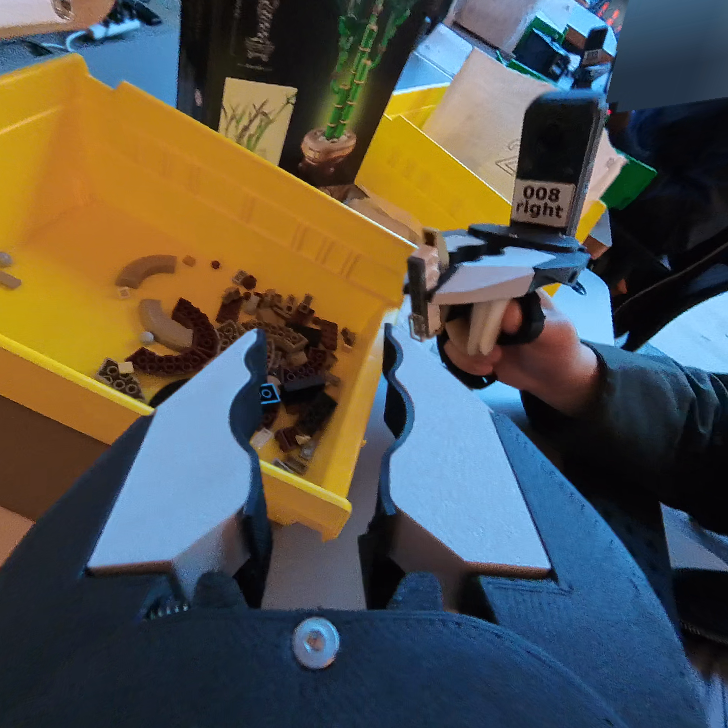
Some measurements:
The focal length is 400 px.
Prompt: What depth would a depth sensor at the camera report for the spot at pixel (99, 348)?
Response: around 0.255 meters

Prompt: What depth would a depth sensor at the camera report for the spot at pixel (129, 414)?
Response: around 0.161 meters

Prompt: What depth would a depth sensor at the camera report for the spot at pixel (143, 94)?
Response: around 0.265 meters

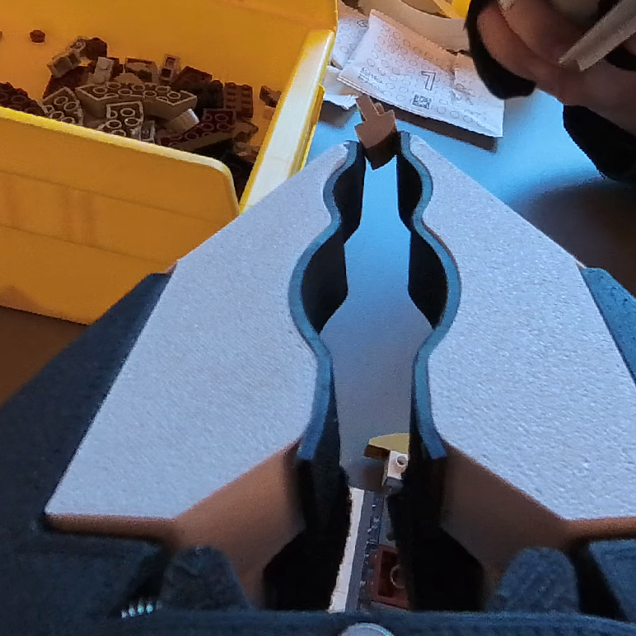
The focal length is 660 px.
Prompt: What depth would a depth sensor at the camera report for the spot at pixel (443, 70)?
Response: around 0.429 meters

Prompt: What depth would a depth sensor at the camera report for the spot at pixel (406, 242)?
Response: around 0.324 meters

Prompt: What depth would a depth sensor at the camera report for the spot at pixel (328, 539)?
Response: around 0.219 meters

